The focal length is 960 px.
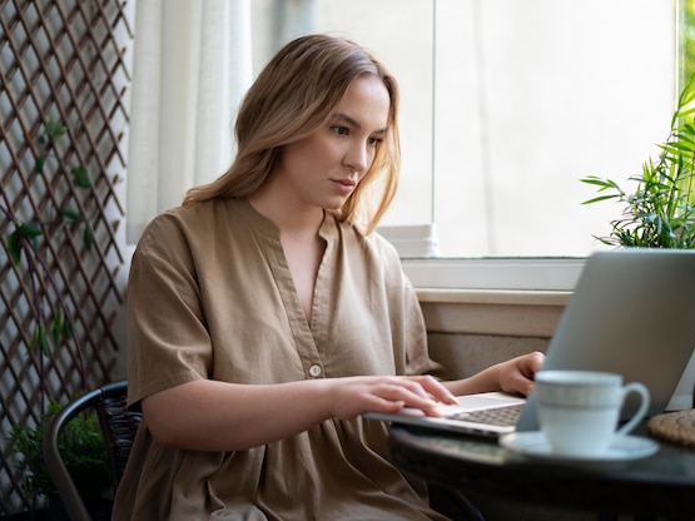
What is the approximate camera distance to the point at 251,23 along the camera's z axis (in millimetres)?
2463

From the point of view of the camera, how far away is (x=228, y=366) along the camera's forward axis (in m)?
1.51

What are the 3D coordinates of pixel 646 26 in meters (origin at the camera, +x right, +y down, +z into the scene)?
(0.64, -0.50, 2.04)

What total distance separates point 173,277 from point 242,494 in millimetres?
353

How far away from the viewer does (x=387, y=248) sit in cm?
188

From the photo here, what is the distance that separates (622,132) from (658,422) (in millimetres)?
1043

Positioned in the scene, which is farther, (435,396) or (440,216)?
(440,216)

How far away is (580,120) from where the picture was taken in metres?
2.15

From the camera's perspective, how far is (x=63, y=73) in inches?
101

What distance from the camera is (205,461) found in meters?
1.49

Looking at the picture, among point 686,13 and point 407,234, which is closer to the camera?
point 686,13

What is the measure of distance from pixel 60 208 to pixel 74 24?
0.51m

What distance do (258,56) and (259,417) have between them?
52.9 inches

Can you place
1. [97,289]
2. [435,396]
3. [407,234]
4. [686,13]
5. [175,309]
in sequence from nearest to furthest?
[435,396], [175,309], [686,13], [407,234], [97,289]

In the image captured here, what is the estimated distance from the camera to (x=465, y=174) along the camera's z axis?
2.36 meters

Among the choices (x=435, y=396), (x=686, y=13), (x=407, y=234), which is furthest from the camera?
(x=407, y=234)

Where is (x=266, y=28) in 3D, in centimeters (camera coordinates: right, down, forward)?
(-21, -59, 247)

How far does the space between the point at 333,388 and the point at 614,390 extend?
472 millimetres

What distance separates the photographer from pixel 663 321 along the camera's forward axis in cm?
109

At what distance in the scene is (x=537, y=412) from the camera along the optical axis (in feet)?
3.08

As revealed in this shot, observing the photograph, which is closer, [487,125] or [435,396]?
[435,396]

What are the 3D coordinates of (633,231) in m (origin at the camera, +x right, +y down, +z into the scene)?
(0.45, -0.05, 1.51)

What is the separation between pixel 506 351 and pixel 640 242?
0.46 meters
